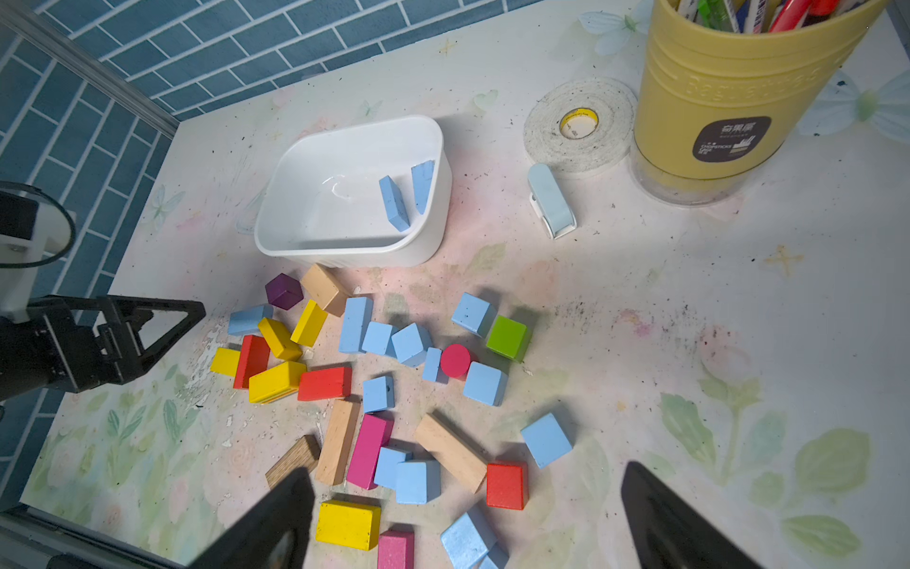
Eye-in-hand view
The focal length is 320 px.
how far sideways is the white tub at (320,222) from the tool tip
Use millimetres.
left: 206

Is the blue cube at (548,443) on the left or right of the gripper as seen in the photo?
right

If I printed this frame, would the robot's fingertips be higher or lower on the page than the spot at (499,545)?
higher

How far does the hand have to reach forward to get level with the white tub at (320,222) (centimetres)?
39.6

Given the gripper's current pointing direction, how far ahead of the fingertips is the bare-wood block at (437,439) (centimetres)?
14.8

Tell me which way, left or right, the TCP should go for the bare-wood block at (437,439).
left

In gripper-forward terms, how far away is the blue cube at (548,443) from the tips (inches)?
4.6

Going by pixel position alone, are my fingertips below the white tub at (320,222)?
yes

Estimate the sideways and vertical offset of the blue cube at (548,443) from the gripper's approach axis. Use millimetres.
right: 68, down: 123

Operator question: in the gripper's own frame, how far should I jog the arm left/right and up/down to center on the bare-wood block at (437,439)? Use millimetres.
left: 22, down: 157

